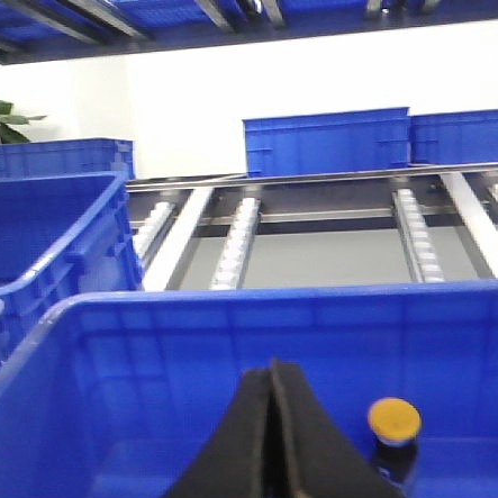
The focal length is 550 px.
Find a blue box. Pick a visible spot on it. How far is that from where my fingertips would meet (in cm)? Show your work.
Where the fingertips would meet: at (274, 408), depth ≈ 11.7 cm
Blue box: at (365, 139), depth ≈ 144.5 cm
Ahead = object depth − fingertip depth = 144.5 − 11.7 = 132.8 cm
Right of the fingertips ≈ 27.1 cm
Down from the fingertips ≈ -33.6 cm
Straight-line distance = √(ahead² + right² + down²) = √(132.8² + 27.1² + (-33.6)²) = 139.6 cm
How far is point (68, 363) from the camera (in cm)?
45.2
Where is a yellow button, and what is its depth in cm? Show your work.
Pixel: (395, 420)
Opposite edges: (368, 419), (420, 419)
Size in pixels = 420 − 368 = 52 px
Physical size ≈ 3.9 cm
Depth = focal length × physical size ÷ size in pixels = 550 × 3.9 ÷ 52 = 41.2 cm
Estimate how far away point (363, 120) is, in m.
1.44
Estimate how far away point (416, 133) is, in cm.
176.5
